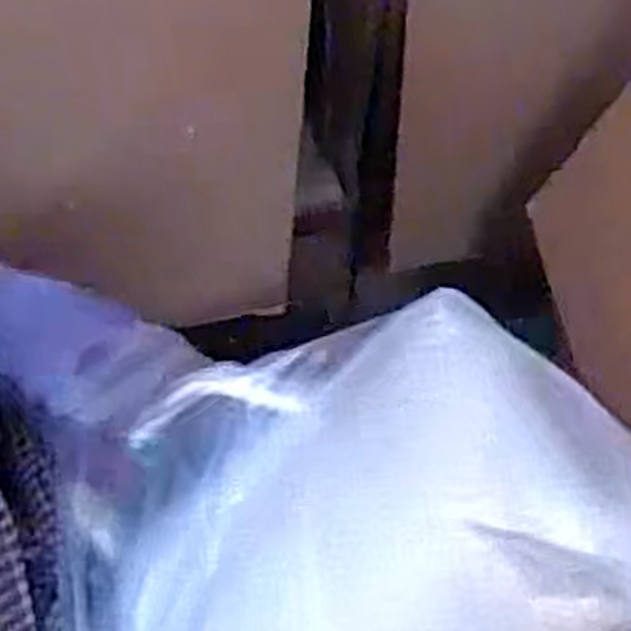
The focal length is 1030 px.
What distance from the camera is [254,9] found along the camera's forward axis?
623 millimetres

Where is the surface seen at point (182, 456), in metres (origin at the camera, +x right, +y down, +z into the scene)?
(-0.046, 0.049, 0.357)

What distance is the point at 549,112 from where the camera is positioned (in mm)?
663

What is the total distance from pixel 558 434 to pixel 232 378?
0.379ft

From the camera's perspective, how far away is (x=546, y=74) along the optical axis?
650mm

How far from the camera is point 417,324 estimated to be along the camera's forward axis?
360 millimetres

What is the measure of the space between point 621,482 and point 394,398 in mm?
85

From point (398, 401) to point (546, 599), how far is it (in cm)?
8.2

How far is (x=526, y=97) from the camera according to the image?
26.05 inches

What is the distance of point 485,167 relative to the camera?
2.299ft

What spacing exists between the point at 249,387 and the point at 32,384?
0.08 m

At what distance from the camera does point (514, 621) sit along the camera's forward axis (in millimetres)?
335

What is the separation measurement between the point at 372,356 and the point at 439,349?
0.02 m

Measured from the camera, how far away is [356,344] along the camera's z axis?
0.36 meters

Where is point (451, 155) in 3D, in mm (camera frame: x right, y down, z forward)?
(91, -105, 701)

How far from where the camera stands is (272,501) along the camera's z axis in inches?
13.71

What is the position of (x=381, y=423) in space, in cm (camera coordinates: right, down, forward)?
(2.2, 3.7, 35.0)
